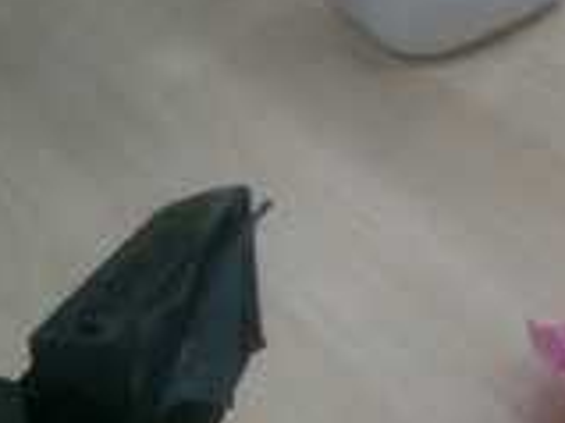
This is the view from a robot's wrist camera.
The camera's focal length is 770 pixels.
I'd like the distance from the camera to the spot at pixel (488, 165).
[1] 138 millimeters [2] 202 millimeters
2

Estimate the camera's range to the spot at pixel (79, 200).
[1] 477 millimeters [2] 237 millimeters [3] 961 millimeters [4] 1936 millimeters
2

Can you tell how far the spot at pixel (44, 79) is from the camera?
[1] 280 millimeters [2] 187 millimeters [3] 420 millimeters
1

